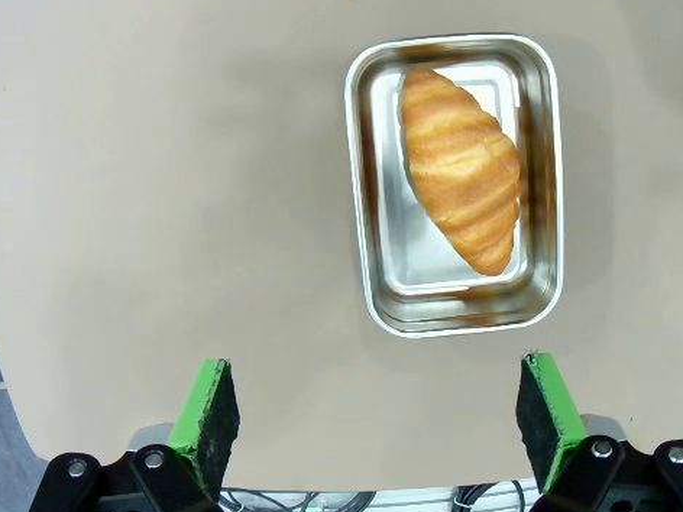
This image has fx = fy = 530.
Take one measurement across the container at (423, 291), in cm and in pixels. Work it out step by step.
Actual size ≈ 13.4 cm
Edges: (353, 192), (561, 176)
Size in pixels = √((561 - 353)² + (192 - 176)²) = 209 px
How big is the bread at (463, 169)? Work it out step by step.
Actual size ≈ 12.3 cm
Edges: (454, 85), (475, 269)
Size in pixels = √((475 - 454)² + (269 - 85)²) = 185 px
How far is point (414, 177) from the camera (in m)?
0.332
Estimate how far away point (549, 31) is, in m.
0.336
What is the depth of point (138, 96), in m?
0.361
